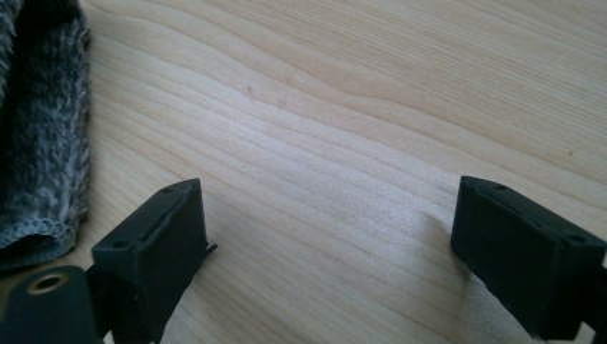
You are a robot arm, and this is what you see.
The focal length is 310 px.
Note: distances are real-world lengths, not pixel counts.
1. Give me the direct distance from the spot at (238,161) to the spot at (431,320).
8.7 cm.
2. How much distance separates the camera from the spot at (431,320)?
9.9 cm.
3. From this vantage point, how far off is the spot at (425,98)?
13.2 cm.
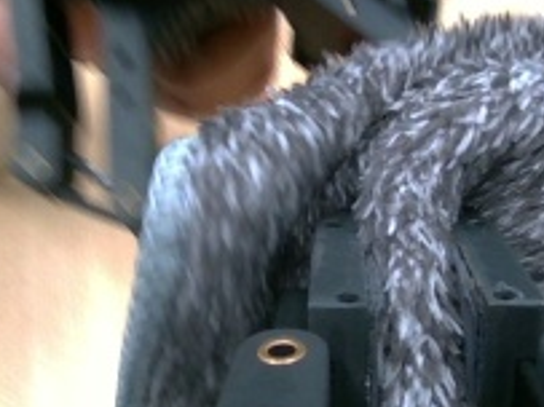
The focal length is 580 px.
4. Give me the direct distance from the spot at (285,376) to the spot at (210,140).
3.9 cm.
5. How much distance separates the camera from the spot at (223,325)?
8.4 cm.
6. From this vantage point, how far off is the spot at (411,330)?
7.3 cm.
